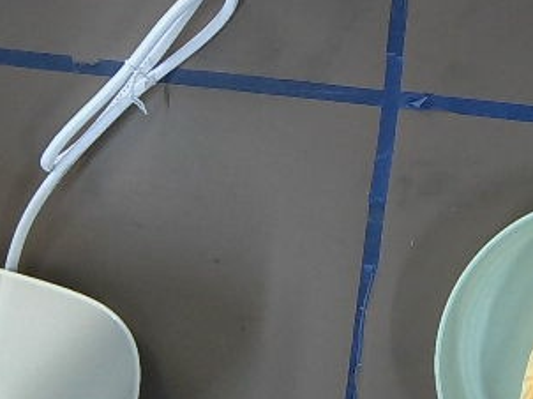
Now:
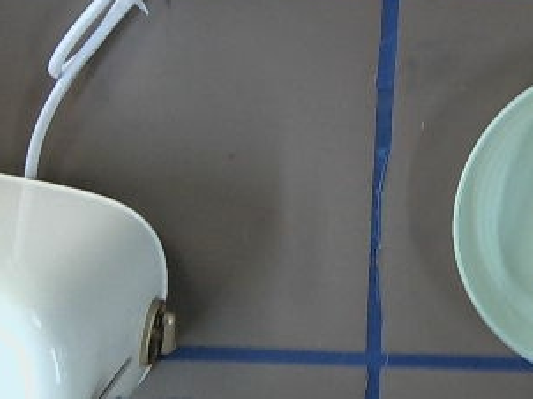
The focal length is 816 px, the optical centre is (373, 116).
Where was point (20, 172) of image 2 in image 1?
[1, 263]
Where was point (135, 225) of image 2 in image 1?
[111, 328]
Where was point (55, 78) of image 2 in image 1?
[47, 171]
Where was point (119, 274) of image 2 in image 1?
[90, 383]
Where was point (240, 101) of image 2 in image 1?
[230, 206]
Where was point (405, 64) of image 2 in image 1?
[398, 181]
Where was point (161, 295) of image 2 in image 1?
out of view
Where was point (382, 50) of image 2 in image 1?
[376, 165]
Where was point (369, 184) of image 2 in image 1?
[353, 299]
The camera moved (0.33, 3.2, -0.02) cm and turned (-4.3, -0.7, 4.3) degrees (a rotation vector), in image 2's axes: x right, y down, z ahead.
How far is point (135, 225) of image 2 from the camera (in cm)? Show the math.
Match in image 1: (111, 328)
Lens distortion: small
Without the rotation = (111, 328) rotated by (4.3, 0.7, -4.3) degrees = (140, 281)
Parallax in y = 281 − 225 = 56 px
Pixels from centre = 281 − 116 = 165 px
Depth = (focal length × move down − pixels from centre × move ahead) ÷ parallax = (816 × 3.2 − 165 × (-0.02)) ÷ 56 = (2611.2 − (-3.3)) ÷ 56 = 2614.5 ÷ 56 = 46.7 cm
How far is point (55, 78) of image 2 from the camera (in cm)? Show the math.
Match in image 1: (47, 171)
Lens distortion: small
Without the rotation = (47, 171) rotated by (4.3, 0.7, -4.3) degrees = (62, 133)
Parallax in y = 133 − 78 = 55 px
Pixels from centre = 133 − 116 = 17 px
Depth = (focal length × move down − pixels from centre × move ahead) ÷ parallax = (816 × 3.2 − 17 × (-0.02)) ÷ 55 = (2611.2 − (-0.34)) ÷ 55 = 2611.54 ÷ 55 = 47.5 cm
